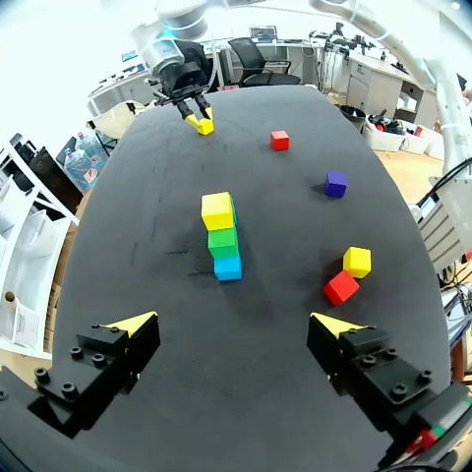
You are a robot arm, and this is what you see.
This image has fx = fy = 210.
If a robot misplaced the purple cube at (335, 179) onto the green cube at (221, 240)'s location, which direction in the image fixes it, right or left?

right

Would a hand coming straight in from the left edge of the frame pass the green cube at (221, 240)'s horizontal position before reaching the purple cube at (335, 179)'s?

yes

In the camera image, the red cube at (342, 287) is present on which side of the yellow cube at (217, 215): left or right?

right

In a pixel editor, which arrow, right or left, would you hold to drag a marker placed on the red cube at (342, 287) over to the yellow cube at (217, 215)?

left

